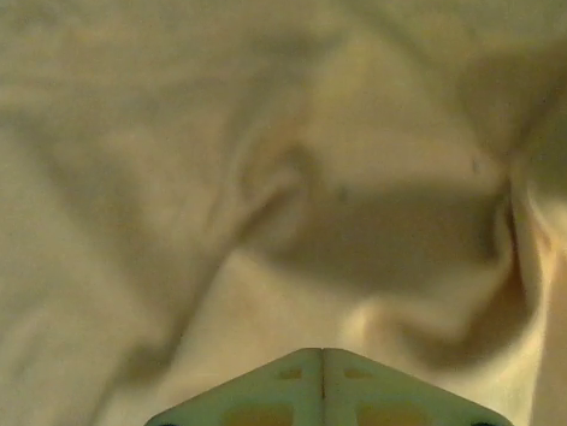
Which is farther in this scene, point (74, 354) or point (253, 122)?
point (74, 354)

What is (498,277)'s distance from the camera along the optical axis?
0.490 feet

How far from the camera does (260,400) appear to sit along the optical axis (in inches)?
2.82

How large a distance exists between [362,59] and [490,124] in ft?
0.15

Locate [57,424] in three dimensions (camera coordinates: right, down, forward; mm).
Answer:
(-88, 83, 193)

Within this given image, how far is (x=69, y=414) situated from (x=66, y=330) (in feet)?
0.12

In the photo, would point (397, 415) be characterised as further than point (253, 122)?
No

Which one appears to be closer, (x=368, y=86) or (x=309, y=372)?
(x=309, y=372)

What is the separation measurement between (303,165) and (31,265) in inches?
4.32

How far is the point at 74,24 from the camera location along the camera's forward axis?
16.2 centimetres

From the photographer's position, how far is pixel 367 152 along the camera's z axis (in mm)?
151

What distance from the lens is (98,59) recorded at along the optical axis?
163 millimetres

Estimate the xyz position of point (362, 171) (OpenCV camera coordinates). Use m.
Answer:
(0.026, -0.014, 0.152)

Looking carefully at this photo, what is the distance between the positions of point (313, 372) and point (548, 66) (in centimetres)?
11.7

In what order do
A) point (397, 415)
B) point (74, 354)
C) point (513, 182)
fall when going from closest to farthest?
1. point (397, 415)
2. point (513, 182)
3. point (74, 354)

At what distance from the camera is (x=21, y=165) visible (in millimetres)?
176

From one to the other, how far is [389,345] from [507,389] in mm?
41

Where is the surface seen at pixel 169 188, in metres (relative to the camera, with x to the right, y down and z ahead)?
(-0.039, -0.009, 0.166)

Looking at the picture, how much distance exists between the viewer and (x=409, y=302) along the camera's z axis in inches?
6.18

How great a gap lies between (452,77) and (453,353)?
0.09 m

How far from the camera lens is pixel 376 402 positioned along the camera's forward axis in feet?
0.23

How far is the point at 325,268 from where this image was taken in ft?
0.53

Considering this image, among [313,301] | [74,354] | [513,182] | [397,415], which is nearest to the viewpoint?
[397,415]
